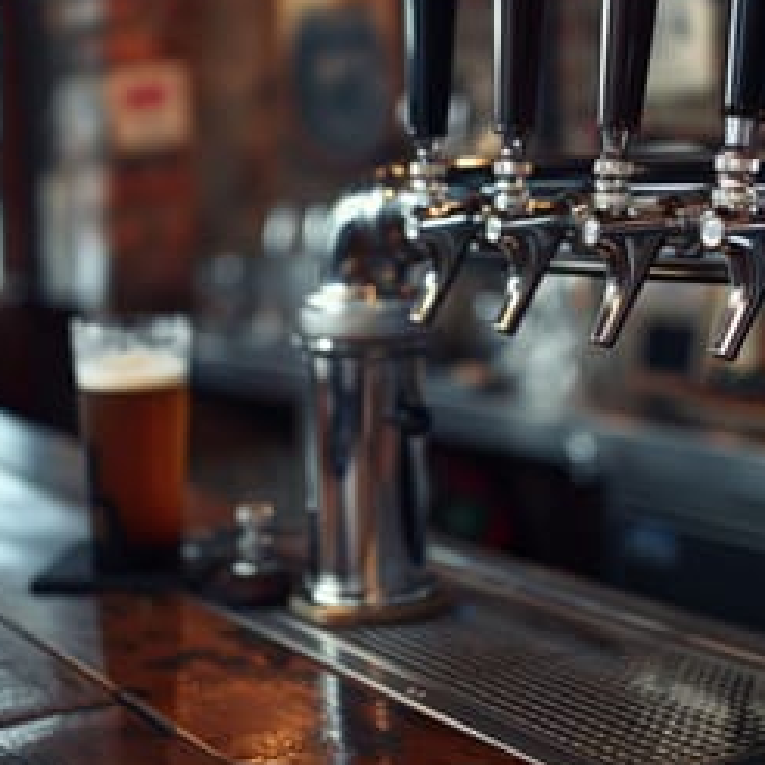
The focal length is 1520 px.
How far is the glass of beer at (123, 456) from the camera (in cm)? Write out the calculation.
Edges: (131, 320), (131, 568)
True size ≈ 22.1 cm
Size in the image = 568 − 320 = 248 px
Distance from the camera = focal length × true size / size in the image = 1520 × 22.1 / 248 = 135.5 cm
